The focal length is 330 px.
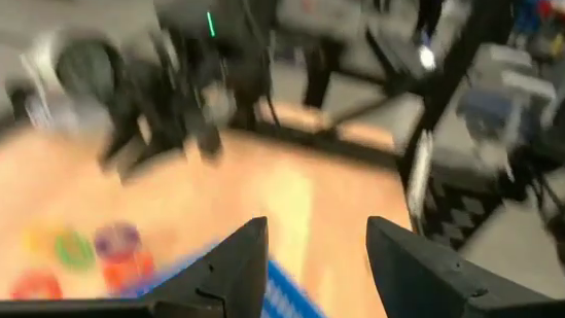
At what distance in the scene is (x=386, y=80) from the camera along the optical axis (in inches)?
39.39

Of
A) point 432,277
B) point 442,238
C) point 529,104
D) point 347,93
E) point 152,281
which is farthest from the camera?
point 529,104

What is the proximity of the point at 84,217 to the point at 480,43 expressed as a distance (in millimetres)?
660

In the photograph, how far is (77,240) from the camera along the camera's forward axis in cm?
43.6

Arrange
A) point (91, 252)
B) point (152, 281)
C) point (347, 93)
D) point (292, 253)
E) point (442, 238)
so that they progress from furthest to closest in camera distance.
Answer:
point (347, 93) → point (442, 238) → point (292, 253) → point (91, 252) → point (152, 281)

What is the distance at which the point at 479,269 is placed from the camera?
6.8 centimetres

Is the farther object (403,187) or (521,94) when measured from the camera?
(521,94)

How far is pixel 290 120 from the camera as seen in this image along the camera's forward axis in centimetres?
77.4

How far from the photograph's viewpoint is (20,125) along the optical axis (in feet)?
1.939

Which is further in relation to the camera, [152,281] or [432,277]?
[152,281]

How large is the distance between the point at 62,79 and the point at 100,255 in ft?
0.938

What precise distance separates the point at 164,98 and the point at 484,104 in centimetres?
201.4

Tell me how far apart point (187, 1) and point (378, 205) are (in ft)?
1.490

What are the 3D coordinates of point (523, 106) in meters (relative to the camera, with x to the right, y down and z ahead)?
(1.279, -0.278, 1.740)

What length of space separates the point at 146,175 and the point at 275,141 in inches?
10.65

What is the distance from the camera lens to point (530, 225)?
1.987 meters

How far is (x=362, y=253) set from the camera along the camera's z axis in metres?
0.516

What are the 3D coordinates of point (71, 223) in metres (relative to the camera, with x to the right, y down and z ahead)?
(-0.289, 0.089, 0.455)

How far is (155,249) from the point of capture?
450mm

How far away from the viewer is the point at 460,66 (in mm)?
561

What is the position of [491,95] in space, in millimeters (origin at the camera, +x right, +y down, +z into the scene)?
(1265, -386, 1993)

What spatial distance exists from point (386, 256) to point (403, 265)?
1.0cm

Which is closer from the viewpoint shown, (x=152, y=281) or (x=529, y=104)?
(x=152, y=281)
